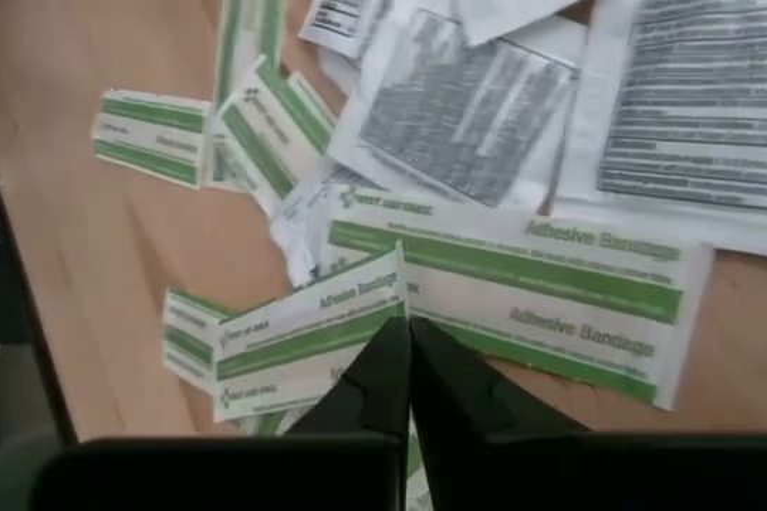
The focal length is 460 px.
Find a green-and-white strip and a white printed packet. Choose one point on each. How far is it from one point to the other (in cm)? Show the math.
Green-and-white strip: pixel (293, 342), depth ≈ 14.4 cm
White printed packet: pixel (564, 295), depth ≈ 10.0 cm
Difference across the image ≈ 6.9 cm
Depth difference = 14.4 − 10.0 = 4.4 cm
Total distance = √(difference across the image² + depth difference²) = √(6.9² + 4.4²) = 8.2 cm
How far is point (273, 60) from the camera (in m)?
0.153
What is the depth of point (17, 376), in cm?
210.5
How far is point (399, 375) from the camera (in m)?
0.075
